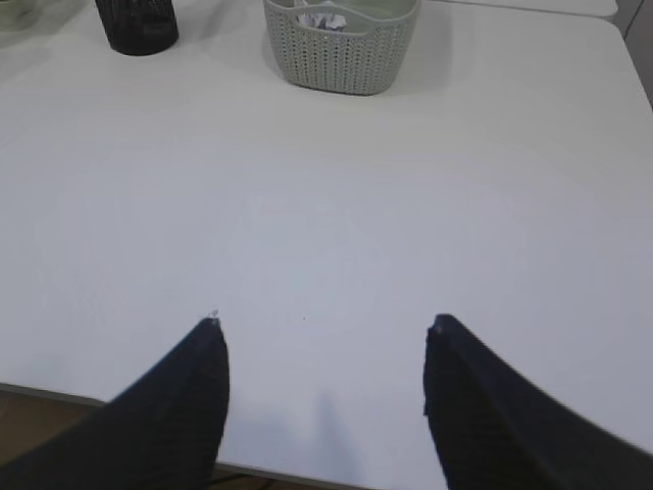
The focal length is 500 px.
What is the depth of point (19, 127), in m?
0.487
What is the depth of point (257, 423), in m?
0.323
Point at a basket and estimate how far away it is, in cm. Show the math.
Pixel: (357, 60)
Endpoints: (272, 47), (407, 47)
Apparent size = 407 - 272 = 135 px
Actual size ≈ 13.5 cm
Depth = focal length * actual size / apparent size = 500 * 13.5 / 135 = 50.0 cm
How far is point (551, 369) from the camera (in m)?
0.351
